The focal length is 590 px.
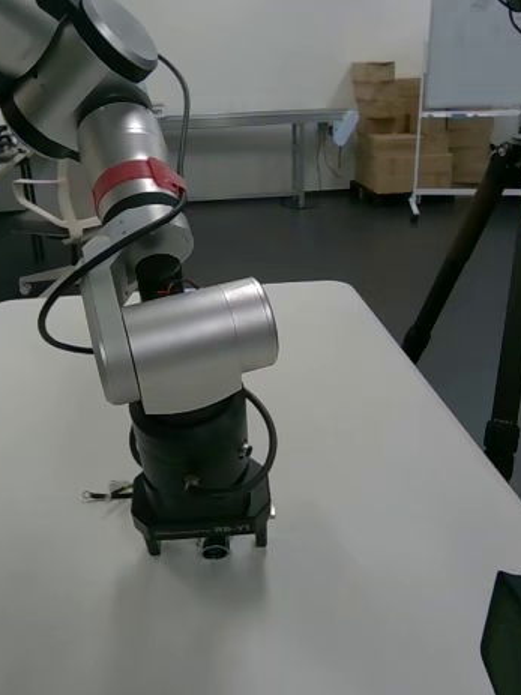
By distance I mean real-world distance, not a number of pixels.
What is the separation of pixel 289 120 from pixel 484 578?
4.413m

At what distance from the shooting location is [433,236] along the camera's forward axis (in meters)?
4.022

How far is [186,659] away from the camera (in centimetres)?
45.6

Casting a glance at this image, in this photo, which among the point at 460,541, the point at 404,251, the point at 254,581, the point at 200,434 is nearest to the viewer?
the point at 200,434

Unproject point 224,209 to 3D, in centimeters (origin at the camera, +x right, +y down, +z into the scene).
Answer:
(-29.8, -114.3, 480.1)

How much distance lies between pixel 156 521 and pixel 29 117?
1.164 ft

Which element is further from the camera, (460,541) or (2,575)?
(460,541)

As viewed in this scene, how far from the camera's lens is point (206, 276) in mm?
3401

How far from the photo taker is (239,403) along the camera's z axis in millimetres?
443

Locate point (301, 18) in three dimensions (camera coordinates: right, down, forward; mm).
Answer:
(309, -2478, 4267)

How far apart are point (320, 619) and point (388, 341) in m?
0.554

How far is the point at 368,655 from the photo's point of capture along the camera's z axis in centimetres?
46.1

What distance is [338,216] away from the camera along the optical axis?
14.922 ft

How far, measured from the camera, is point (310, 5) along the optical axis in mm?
4236

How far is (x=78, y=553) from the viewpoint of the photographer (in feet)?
1.814

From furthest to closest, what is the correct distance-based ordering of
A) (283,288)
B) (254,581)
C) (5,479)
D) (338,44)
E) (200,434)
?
(338,44)
(283,288)
(5,479)
(254,581)
(200,434)

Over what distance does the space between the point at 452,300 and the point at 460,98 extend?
1876 mm

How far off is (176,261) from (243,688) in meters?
0.308

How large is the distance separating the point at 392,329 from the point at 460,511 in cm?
216.1

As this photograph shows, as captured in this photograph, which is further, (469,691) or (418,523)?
(418,523)

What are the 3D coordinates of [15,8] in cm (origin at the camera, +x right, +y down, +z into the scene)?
(-18.3, -25.5, 41.4)

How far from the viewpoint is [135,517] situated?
0.503 meters

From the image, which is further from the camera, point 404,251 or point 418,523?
point 404,251
